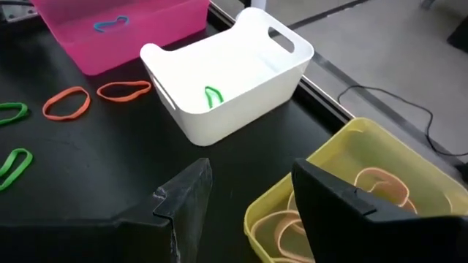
Considering only straight-line distance, is the yellow basket at (363, 147) within 4.9 in of the gripper's fingertips? Write 1 for yes and 0 for no. -> 0
Which of these two is farther away from the gripper's fingertips: the magenta basket at (164, 20) or the white basket at (236, 62)? -> magenta basket
